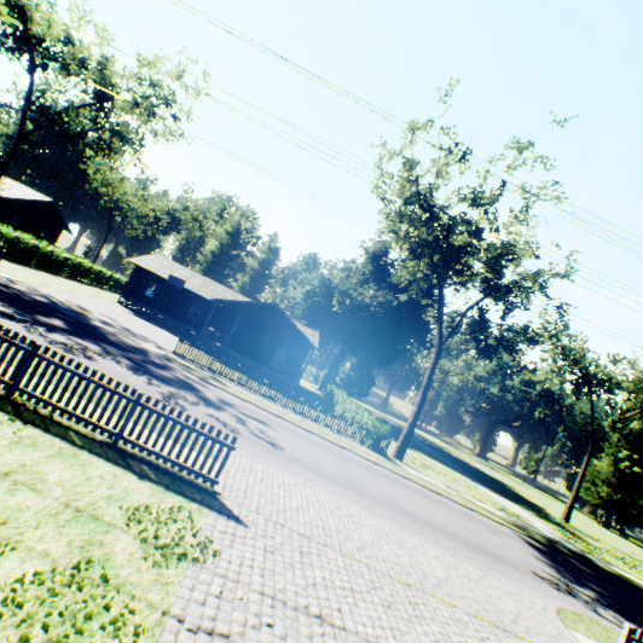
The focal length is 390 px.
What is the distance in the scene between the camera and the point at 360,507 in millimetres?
12811

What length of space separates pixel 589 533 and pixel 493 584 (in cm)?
3946

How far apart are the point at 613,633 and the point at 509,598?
4.44 m

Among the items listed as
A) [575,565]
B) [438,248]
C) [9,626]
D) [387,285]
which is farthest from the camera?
[387,285]

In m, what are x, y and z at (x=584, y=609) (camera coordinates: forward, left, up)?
(14.05, -9.01, -9.89)

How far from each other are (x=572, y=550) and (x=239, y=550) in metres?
26.1

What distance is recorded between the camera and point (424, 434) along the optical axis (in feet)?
252

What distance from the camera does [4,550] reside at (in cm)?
450

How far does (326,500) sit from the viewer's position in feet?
38.4

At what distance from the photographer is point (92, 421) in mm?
8443

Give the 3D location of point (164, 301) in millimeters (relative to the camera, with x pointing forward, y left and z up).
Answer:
(39781, 16427, 2127)

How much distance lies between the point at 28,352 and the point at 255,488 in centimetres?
618

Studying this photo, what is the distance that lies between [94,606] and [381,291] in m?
45.2

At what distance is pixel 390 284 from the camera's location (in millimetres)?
54412

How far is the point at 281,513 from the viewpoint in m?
9.35

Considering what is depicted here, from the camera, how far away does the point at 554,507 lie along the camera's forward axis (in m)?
53.9

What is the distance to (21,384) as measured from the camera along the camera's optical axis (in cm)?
837

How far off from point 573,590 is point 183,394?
17170 millimetres

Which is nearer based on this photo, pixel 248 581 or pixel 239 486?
pixel 248 581

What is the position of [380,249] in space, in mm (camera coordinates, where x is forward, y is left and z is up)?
(54791, -8190, 10267)

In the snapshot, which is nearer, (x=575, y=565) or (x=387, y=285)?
(x=575, y=565)

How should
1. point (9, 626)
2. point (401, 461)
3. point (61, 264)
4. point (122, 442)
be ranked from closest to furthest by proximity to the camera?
point (9, 626), point (122, 442), point (401, 461), point (61, 264)

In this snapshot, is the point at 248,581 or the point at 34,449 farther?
the point at 34,449
